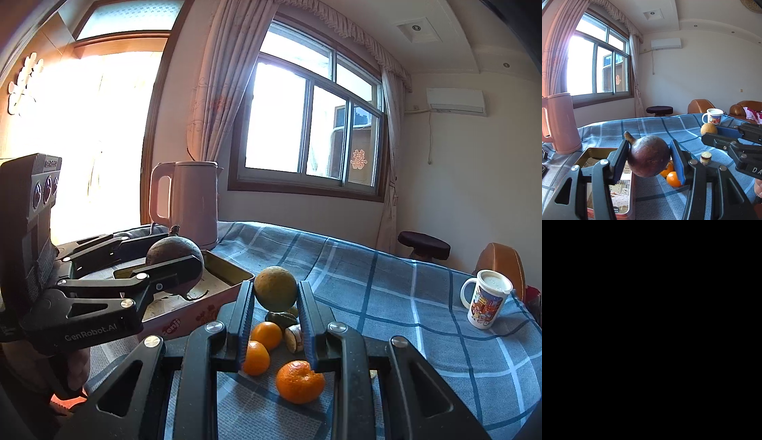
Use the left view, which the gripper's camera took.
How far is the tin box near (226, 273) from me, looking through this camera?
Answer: The distance from the camera to the tin box near (226, 273) is 37.3 cm.
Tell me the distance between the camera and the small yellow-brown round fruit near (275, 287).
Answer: Seen from the camera, the small yellow-brown round fruit near (275, 287) lies at a depth of 10.8 cm.
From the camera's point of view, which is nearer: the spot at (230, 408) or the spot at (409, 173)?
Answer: Comparing the spot at (230, 408) with the spot at (409, 173), the nearer to the camera is the spot at (230, 408).
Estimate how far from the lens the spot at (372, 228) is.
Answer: Seen from the camera, the spot at (372, 228) lies at a depth of 222.0 cm.
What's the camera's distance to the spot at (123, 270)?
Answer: The distance between the lens and the spot at (123, 270) is 27.8 cm.
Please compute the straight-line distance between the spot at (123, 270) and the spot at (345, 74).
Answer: Measured in 3D, the distance from the spot at (123, 270) to the spot at (345, 74) is 243.4 cm.
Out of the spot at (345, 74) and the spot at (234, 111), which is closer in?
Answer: Checking the spot at (345, 74) against the spot at (234, 111), the one with less depth is the spot at (234, 111).
